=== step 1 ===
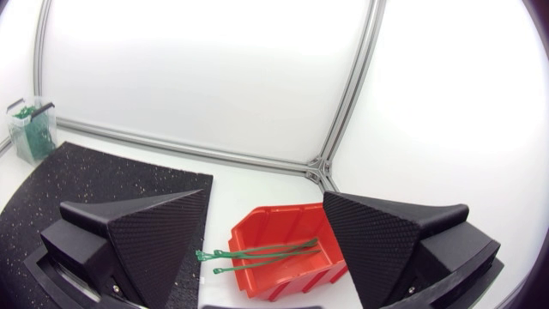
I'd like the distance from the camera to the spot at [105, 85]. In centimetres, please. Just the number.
49.0
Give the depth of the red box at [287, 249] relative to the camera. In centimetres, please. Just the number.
37.7
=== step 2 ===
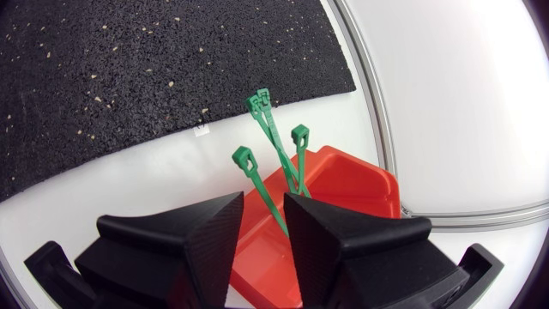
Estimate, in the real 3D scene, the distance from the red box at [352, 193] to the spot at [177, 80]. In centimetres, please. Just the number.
19.1
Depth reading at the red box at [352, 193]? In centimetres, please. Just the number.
17.4
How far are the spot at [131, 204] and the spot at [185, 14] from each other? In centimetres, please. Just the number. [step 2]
18.5
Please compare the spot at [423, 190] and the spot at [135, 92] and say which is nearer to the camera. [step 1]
spot at [423, 190]
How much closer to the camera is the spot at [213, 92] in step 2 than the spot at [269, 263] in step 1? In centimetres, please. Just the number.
17.8
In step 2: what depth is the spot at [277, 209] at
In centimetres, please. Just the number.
12.5
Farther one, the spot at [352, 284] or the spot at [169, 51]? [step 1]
spot at [169, 51]
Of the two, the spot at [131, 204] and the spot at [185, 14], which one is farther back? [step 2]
spot at [185, 14]
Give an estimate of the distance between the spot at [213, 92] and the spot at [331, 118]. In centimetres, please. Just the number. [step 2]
20.4
